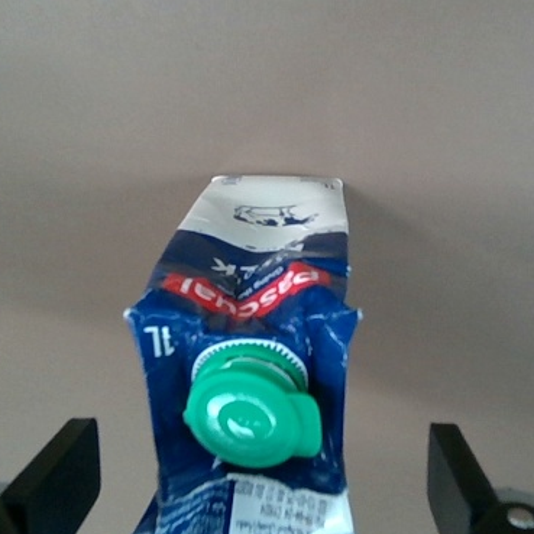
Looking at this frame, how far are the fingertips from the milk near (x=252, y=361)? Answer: 3.7 cm
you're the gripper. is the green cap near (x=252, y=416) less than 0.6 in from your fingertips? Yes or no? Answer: No
